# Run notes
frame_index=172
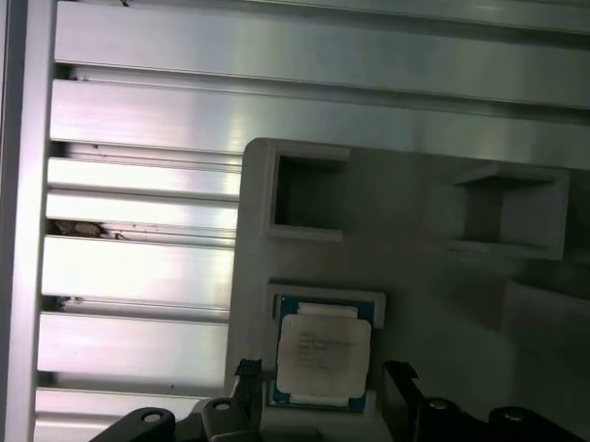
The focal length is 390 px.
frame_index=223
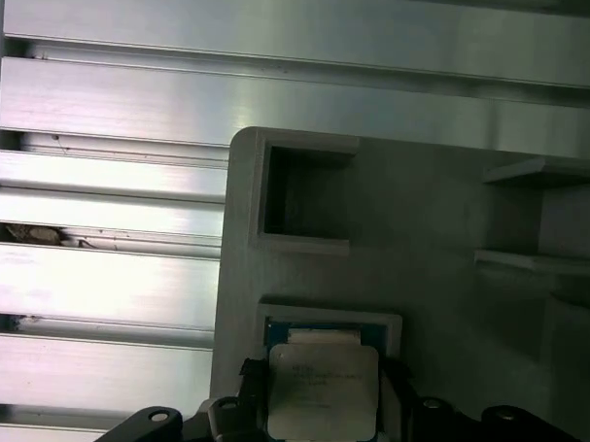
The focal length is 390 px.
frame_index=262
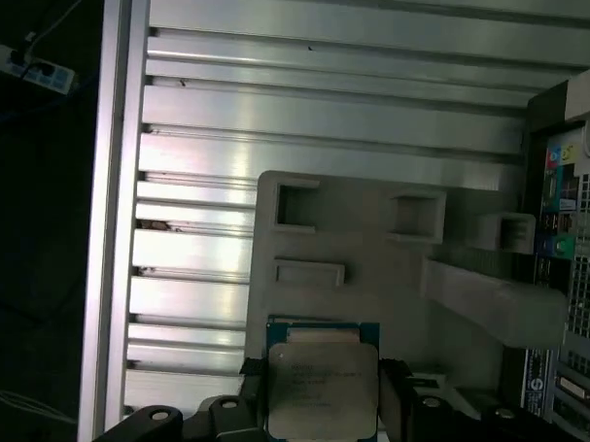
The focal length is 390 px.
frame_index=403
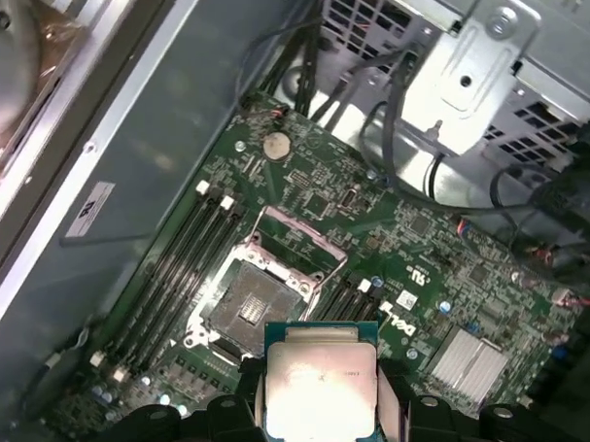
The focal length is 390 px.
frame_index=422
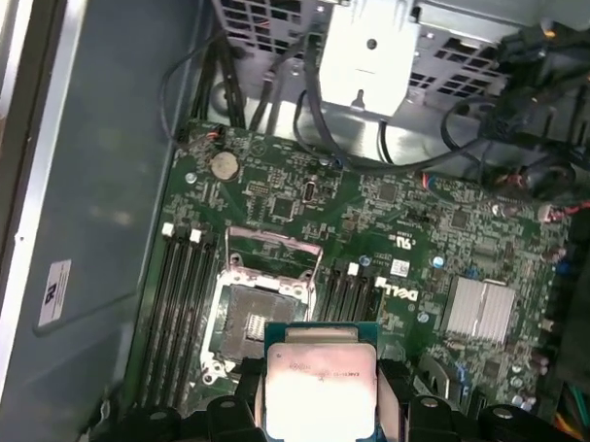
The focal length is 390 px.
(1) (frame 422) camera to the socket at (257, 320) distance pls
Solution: 28.7 cm.
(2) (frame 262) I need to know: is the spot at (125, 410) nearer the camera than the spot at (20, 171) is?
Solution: Yep.
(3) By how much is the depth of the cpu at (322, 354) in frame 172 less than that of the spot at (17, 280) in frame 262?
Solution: 92.7 cm.
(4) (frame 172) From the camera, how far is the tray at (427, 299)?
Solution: 19.5 cm.
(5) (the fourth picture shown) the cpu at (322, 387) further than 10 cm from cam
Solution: Yep.
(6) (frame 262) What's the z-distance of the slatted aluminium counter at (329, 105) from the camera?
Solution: 31.8 cm.
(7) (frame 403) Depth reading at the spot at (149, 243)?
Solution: 29.1 cm.
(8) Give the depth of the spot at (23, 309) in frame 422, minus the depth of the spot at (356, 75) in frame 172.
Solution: -5.1 cm.
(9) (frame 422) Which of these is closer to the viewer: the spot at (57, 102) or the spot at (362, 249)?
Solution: The spot at (57, 102).
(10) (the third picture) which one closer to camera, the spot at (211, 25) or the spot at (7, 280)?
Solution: The spot at (211, 25).
